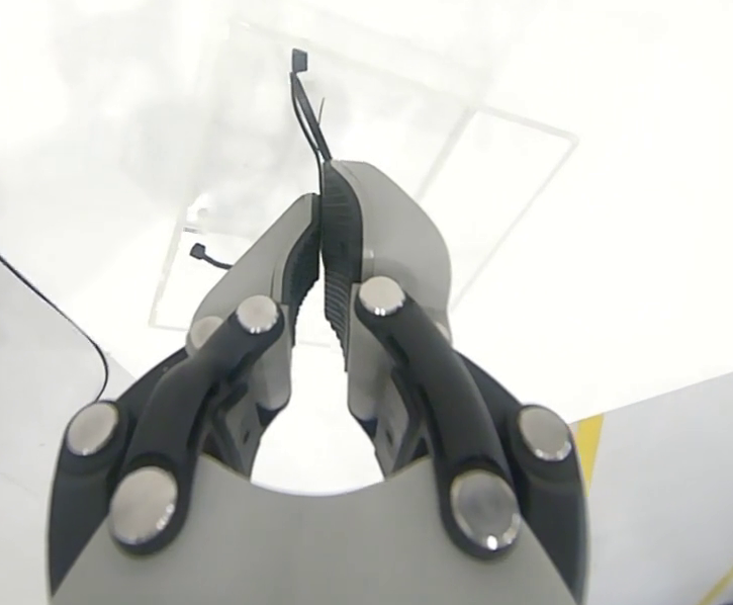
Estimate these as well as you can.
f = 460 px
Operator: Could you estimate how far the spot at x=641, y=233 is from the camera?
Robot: 21.8cm
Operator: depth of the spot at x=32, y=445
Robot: 139.3cm
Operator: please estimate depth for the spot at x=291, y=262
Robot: 9.9cm
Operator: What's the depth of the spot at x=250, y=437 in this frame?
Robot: 8.9cm
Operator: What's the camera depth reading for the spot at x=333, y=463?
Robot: 31.8cm
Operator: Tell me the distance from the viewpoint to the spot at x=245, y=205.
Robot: 16.1cm
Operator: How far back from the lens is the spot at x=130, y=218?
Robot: 15.5cm
